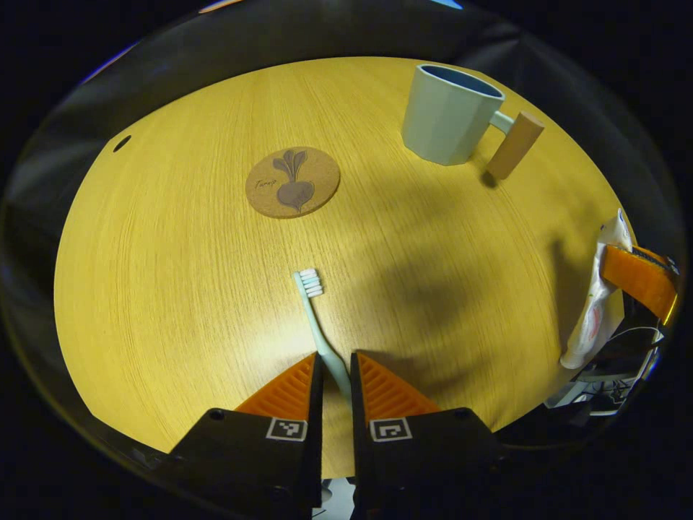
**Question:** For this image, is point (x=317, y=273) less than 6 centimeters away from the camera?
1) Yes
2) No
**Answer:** 2)

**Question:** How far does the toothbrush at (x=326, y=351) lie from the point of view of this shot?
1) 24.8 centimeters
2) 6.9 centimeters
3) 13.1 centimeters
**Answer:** 3)

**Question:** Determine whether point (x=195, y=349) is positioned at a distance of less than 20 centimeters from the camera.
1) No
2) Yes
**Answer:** 2)

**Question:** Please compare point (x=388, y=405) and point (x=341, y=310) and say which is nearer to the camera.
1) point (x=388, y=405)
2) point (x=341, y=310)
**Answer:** 1)

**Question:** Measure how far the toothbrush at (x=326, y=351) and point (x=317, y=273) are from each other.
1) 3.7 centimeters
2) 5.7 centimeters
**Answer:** 2)

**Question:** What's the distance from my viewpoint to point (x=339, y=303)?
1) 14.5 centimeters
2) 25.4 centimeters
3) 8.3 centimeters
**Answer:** 1)

